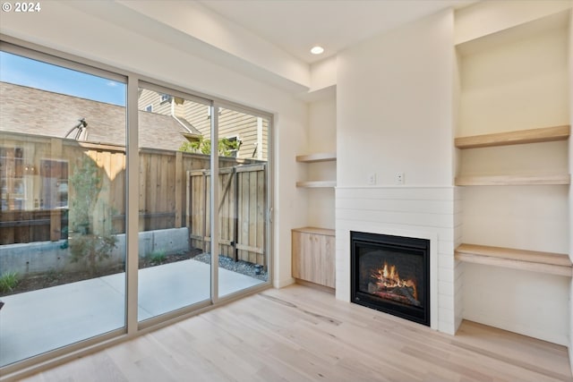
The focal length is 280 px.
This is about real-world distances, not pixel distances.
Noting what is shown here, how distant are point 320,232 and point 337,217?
1.53 ft

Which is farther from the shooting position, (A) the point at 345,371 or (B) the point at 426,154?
(B) the point at 426,154

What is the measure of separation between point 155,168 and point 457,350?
3270 millimetres

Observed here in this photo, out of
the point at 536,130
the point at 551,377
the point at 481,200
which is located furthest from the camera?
the point at 481,200

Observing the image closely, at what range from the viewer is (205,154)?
3.28m

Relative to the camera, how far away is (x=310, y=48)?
11.5 ft

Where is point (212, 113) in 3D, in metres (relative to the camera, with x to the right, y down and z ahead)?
(-0.87, -0.92, 3.34)

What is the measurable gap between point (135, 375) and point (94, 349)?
589mm

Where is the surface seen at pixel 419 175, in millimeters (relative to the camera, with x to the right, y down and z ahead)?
(1391, -159, 2953)

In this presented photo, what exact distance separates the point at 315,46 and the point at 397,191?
6.58ft

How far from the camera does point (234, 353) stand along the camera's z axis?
238 cm

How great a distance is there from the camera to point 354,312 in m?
3.18

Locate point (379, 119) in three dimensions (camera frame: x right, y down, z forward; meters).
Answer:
(1.07, -0.82, 3.25)

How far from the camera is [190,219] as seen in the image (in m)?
3.16

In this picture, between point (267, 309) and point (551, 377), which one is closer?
point (551, 377)

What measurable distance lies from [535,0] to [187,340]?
4.27 m

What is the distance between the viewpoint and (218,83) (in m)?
3.23

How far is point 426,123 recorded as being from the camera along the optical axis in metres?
2.91

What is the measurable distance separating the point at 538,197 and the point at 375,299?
6.20 feet

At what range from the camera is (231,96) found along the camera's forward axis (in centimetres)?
338

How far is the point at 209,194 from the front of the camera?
333 centimetres

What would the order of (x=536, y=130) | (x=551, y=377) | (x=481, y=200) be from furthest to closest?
1. (x=481, y=200)
2. (x=536, y=130)
3. (x=551, y=377)
